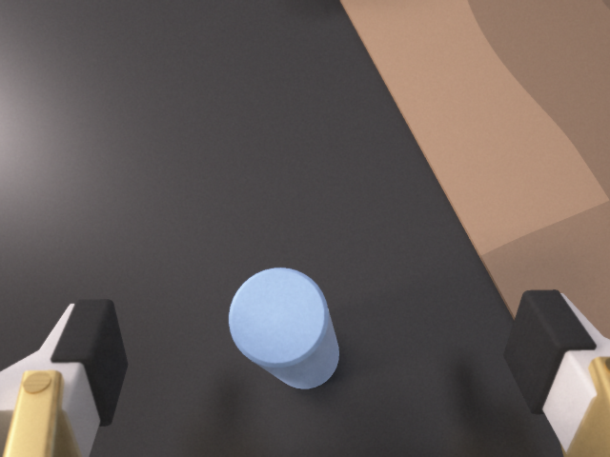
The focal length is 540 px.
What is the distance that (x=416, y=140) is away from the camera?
0.634 ft

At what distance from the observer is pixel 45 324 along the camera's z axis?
0.183 metres

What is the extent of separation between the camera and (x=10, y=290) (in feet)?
0.621

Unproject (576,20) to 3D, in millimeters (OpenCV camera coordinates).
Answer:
(101, -78, 203)

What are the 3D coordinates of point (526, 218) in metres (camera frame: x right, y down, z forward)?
(0.072, -0.003, 0.178)

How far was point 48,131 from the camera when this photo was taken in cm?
21.2

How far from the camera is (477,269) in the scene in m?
0.175

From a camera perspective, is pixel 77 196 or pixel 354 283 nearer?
pixel 354 283

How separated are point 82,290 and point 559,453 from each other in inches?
6.27

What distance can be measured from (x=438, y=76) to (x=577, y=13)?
0.189ft

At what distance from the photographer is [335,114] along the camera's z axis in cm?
20.2

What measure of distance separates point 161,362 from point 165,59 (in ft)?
0.402

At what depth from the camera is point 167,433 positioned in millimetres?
166

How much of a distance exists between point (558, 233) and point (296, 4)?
13.6 centimetres

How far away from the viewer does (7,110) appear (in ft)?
0.717
